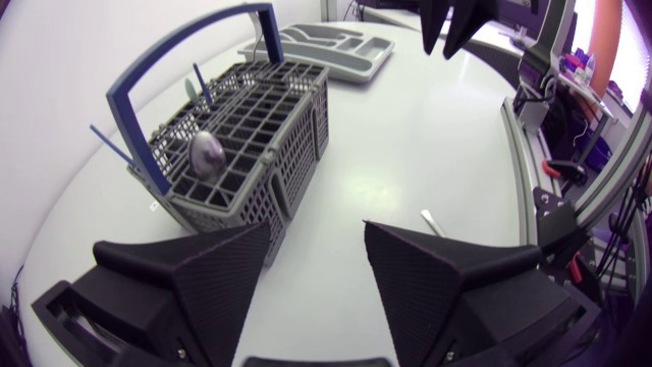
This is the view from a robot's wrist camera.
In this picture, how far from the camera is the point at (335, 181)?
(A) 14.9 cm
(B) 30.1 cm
(B) 30.1 cm
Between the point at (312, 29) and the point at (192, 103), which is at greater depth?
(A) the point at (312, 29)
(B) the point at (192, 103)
(A) the point at (312, 29)
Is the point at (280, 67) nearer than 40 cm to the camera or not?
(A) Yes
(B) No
(A) Yes
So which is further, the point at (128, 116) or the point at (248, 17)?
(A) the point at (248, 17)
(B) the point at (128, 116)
(A) the point at (248, 17)
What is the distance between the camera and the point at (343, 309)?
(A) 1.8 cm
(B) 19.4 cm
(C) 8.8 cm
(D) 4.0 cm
(B) 19.4 cm
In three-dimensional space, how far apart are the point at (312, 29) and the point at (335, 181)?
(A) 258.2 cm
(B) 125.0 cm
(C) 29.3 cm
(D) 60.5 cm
(D) 60.5 cm
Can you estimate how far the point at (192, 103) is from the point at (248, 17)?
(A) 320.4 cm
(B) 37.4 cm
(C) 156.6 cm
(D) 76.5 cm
(D) 76.5 cm
